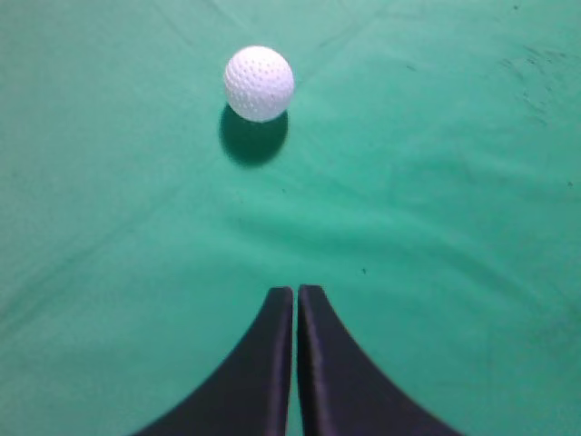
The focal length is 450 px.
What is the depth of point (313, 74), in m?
0.279
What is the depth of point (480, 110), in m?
0.281
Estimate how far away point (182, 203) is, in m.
0.252
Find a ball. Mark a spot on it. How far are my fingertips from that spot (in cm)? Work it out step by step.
Where the fingertips would meet: at (298, 320), depth ≈ 12.0 cm
Ball: at (259, 81), depth ≈ 23.3 cm
Ahead = object depth − fingertip depth = 23.3 − 12.0 = 11.3 cm
Right of the fingertips ≈ -1.8 cm
Down from the fingertips ≈ -9.5 cm
Distance = √(ahead² + right² + down²) = √(11.3² + (-1.8)² + (-9.5)²) = 14.9 cm
